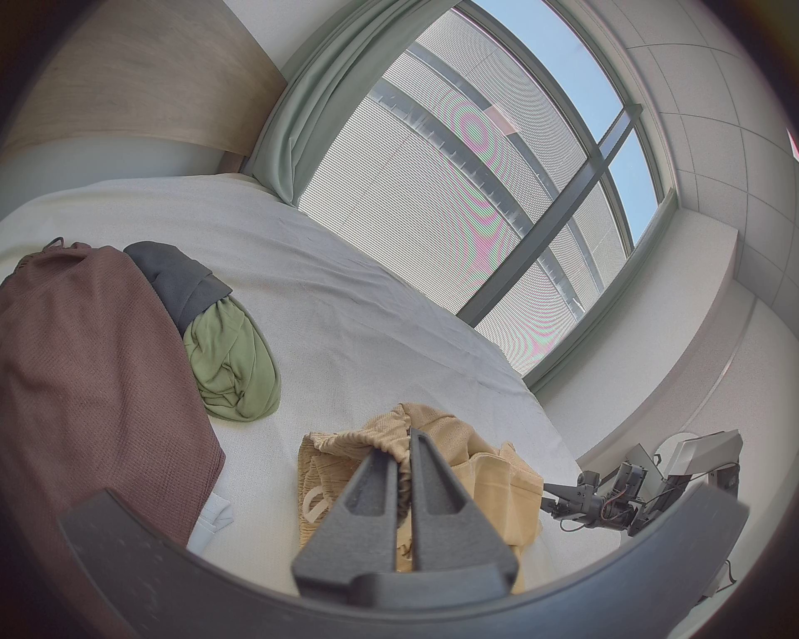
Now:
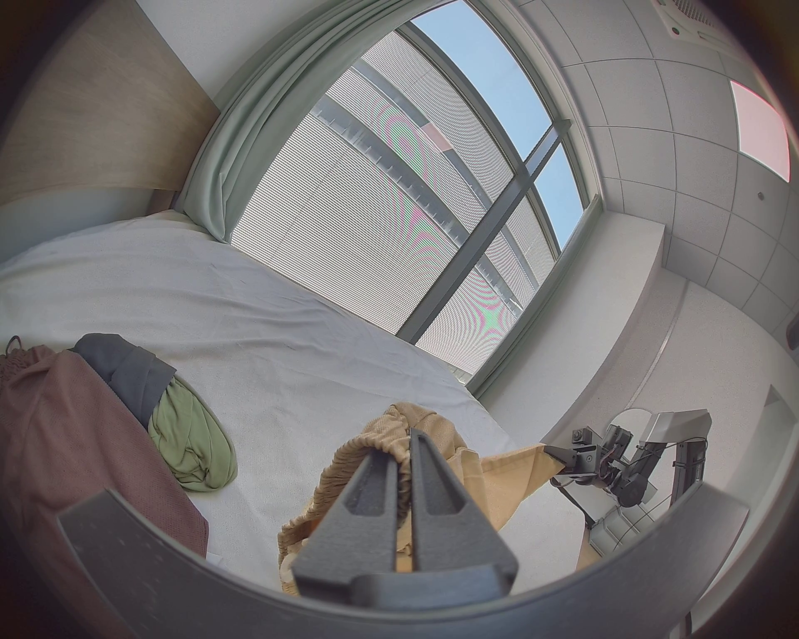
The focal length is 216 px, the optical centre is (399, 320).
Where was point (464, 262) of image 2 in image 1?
[526, 254]
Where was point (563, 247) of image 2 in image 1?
[636, 244]
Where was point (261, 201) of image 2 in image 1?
[328, 173]
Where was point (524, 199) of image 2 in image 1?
[597, 186]
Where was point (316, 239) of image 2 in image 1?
[381, 213]
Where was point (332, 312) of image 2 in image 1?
[393, 285]
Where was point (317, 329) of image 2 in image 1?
[378, 295]
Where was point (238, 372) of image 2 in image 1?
[298, 309]
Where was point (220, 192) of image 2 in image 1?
[289, 157]
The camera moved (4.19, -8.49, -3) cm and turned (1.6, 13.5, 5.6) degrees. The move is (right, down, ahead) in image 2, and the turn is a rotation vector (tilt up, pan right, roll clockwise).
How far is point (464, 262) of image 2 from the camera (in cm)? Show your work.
Same point in image 1: (526, 254)
Lens distortion: too large to triangulate
Depth by eye ≈ 149.2 cm
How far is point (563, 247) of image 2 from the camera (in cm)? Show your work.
Same point in image 1: (636, 244)
Lens distortion: too large to triangulate
Depth by eye ≈ 191.2 cm
